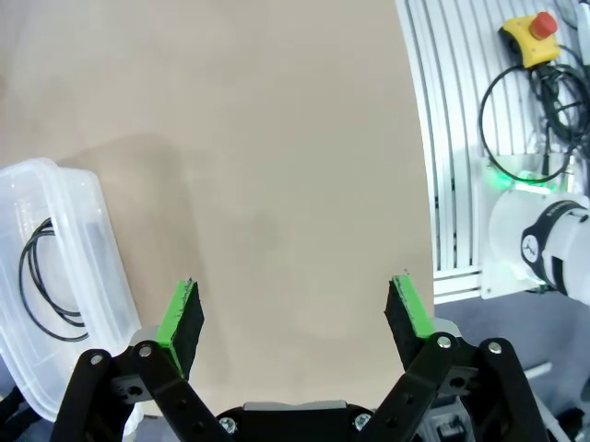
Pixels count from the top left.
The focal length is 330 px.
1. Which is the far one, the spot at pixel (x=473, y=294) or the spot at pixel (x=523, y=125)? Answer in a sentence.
I'd go with the spot at pixel (x=473, y=294).
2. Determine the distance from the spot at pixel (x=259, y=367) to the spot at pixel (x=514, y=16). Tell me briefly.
Around 704 millimeters.
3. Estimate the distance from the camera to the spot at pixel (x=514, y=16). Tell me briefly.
Close to 410 millimeters.
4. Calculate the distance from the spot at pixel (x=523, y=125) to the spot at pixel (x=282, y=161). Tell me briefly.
Just about 423 millimeters.
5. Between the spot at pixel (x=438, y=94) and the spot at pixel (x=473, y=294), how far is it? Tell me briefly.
Around 342 millimeters, point to point.
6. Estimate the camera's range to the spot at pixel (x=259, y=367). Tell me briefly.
Approximately 405 millimeters.
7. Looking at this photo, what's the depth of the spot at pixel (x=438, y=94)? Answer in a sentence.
I'd say 455 millimeters.
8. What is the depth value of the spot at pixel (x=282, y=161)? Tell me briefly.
348 millimeters.
